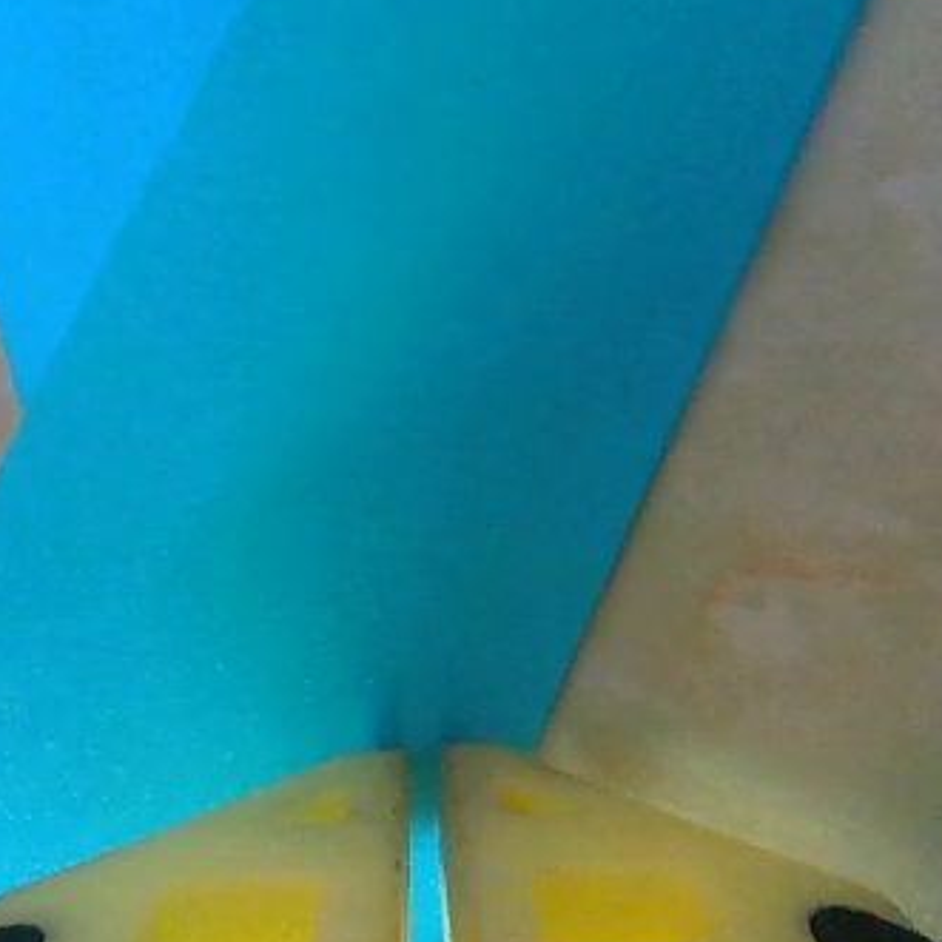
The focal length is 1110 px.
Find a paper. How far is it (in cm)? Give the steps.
Position in the image: (328, 471)
Edges: (163, 155), (682, 409)
Size in the image = √((682 - 163)² + (409 - 155)²) = 578 px
Real size ≈ 3.9 cm
Distance from the camera = focal length · real size / size in the image = 1110 · 3.9 / 578 = 7.5 cm
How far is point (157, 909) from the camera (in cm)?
6.8
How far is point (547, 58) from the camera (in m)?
0.066
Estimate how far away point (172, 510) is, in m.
0.086
